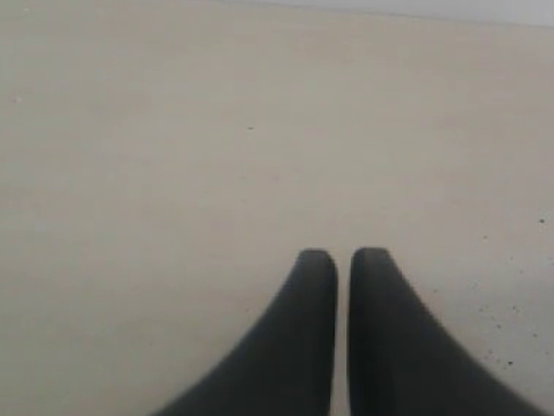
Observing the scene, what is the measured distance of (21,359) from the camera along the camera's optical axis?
0.341 m

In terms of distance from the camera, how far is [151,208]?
426 mm

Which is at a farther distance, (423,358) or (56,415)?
(56,415)

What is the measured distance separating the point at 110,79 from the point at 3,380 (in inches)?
10.41

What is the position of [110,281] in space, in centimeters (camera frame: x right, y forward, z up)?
(-8.3, 38.0, -3.7)

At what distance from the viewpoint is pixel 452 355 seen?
0.273 feet

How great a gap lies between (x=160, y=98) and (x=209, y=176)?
0.098 metres

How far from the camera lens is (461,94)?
1.847 ft

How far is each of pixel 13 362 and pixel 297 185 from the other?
188 mm

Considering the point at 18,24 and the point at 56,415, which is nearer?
the point at 56,415

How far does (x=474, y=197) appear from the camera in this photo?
45.6 centimetres

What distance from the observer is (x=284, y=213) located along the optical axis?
0.432 meters

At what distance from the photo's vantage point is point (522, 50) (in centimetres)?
63.7

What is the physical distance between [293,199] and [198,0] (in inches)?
11.86

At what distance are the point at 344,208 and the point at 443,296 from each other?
0.086 meters

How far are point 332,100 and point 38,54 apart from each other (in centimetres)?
22.3

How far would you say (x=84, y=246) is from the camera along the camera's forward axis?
1.309 ft

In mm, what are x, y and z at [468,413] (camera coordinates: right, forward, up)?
(18, 69, -19)

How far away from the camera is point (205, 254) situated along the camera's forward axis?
0.400m

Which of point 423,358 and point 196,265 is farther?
point 196,265

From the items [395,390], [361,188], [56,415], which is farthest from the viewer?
[361,188]

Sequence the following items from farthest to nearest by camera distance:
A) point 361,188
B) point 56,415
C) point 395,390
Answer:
point 361,188 → point 56,415 → point 395,390

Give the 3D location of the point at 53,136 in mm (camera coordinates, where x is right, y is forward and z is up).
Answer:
(-142, 475, 46)
